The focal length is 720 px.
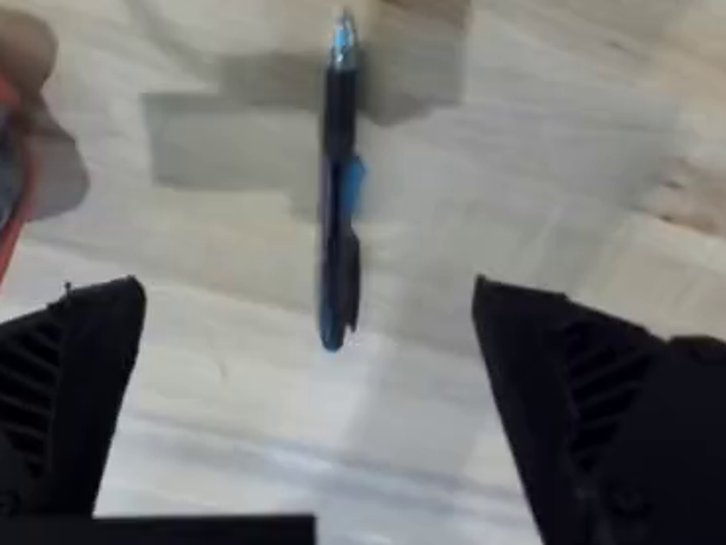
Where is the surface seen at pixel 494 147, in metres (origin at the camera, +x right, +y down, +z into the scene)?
(0.049, -0.047, 0.273)

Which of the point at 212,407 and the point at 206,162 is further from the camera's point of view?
the point at 212,407

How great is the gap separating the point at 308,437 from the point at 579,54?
0.22 m

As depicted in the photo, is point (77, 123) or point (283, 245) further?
point (283, 245)

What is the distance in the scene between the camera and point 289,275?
0.999ft

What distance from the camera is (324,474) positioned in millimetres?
380

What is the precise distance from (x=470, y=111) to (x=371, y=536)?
256mm

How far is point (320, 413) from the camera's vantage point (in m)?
0.35

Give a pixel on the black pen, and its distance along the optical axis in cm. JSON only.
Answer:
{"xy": [338, 200], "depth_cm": 27.7}

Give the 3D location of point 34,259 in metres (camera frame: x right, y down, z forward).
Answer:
(-0.139, -0.005, 0.295)

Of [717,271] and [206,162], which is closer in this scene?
[206,162]

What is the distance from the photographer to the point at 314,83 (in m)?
0.26

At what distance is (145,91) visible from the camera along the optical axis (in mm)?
255

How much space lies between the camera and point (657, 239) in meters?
0.30

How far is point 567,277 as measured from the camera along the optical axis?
31.0 centimetres

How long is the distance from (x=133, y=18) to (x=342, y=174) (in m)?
0.09

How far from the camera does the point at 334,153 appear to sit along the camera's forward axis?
0.27 m

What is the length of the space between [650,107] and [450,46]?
0.252 feet
